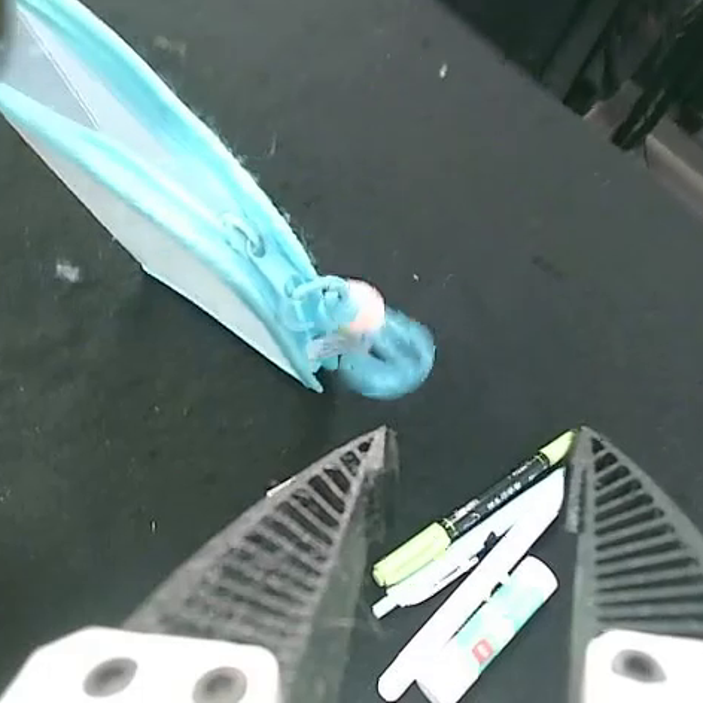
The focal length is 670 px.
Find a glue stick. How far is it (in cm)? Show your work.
Pixel: (452, 672)
Edge pixels: (471, 617), (503, 646)
Size in the image = sqrt((503 - 471)**2 + (646 - 617)**2) = 43 px
Physical size ~ 2.0 cm
Depth = focal length * physical size / size in the image = 670 * 2.0 / 43 = 31.2 cm
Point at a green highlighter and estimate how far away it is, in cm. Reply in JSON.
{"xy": [429, 542], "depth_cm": 32.7}
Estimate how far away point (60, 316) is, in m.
0.340
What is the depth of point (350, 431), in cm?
35.1
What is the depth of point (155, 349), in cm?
34.5
